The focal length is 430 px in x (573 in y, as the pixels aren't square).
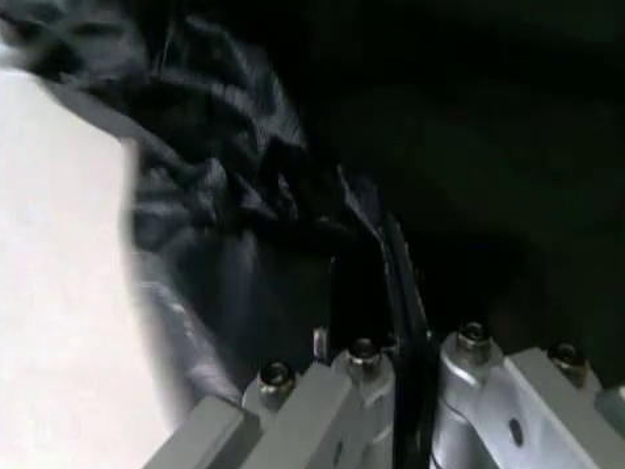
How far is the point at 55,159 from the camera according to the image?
0.250 meters

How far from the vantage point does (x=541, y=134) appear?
182mm

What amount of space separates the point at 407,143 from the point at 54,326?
297 mm

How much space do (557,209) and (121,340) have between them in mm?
314

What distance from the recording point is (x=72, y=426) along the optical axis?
430 mm

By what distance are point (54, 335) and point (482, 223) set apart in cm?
32.8

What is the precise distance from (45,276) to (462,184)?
0.283 meters

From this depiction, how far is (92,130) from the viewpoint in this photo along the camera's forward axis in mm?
236

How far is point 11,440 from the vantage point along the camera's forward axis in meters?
0.452

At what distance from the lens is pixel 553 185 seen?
0.191m

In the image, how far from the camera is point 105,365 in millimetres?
365

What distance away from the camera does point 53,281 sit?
31.0 centimetres

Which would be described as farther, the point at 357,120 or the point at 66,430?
the point at 66,430

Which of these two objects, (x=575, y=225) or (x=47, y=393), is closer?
(x=575, y=225)

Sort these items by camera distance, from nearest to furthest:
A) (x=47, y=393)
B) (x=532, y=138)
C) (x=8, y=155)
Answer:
(x=532, y=138) < (x=8, y=155) < (x=47, y=393)

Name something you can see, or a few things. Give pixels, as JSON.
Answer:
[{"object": "garbage bag", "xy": [225, 220]}]

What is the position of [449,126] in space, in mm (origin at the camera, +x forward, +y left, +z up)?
(186, -61, 36)

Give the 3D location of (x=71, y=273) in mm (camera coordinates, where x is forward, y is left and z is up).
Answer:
(304, 167, -21)
